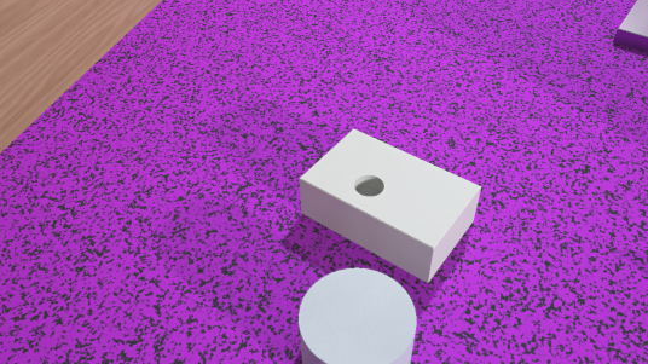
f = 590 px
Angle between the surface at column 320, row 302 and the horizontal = 0°
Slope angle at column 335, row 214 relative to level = 90°
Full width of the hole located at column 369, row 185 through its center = 0.6 inches
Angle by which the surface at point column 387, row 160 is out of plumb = 90°
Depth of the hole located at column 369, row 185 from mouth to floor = 0.4 inches
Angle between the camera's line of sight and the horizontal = 45°
